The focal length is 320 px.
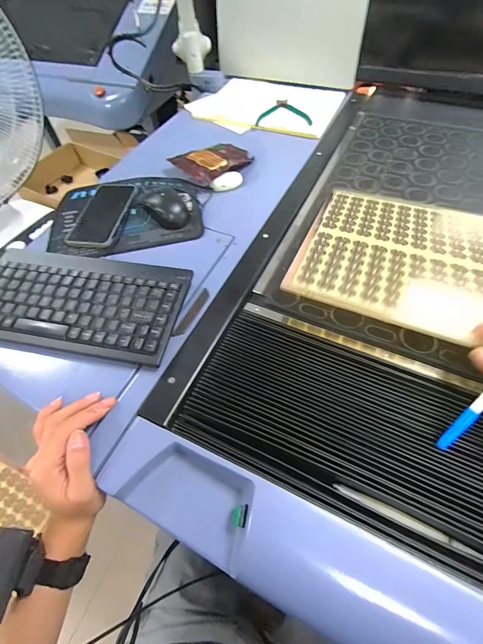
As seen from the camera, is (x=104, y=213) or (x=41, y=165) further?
(x=41, y=165)

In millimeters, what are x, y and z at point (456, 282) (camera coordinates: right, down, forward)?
(269, -50, 399)

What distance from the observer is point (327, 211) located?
1.690 ft

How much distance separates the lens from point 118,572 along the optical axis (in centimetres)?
102.9

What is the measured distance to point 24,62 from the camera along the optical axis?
0.71 meters

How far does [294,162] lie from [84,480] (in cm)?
64.1

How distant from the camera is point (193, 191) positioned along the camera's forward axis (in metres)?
0.60

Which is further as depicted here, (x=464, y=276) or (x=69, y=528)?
(x=464, y=276)

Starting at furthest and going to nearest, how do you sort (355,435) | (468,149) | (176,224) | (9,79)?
(9,79) → (468,149) → (176,224) → (355,435)

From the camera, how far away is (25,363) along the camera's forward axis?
3.639 ft

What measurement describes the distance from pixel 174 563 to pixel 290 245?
1.728ft

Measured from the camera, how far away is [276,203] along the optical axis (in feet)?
1.86

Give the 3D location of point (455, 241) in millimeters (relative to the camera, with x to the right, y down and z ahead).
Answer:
(312, -117, 465)

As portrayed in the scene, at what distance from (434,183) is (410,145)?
5.57 inches

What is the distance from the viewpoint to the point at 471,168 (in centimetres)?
58.9

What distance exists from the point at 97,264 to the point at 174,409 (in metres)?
0.24

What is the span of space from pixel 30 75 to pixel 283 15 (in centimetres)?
61.1

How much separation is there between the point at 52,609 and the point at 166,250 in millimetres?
451

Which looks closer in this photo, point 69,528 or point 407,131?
point 69,528

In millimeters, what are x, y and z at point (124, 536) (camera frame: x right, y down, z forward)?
(-388, 713, 1059)

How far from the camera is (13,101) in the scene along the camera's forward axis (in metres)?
0.72

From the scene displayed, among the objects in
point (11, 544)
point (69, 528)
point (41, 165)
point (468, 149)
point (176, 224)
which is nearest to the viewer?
point (11, 544)

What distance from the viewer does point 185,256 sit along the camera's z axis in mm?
498
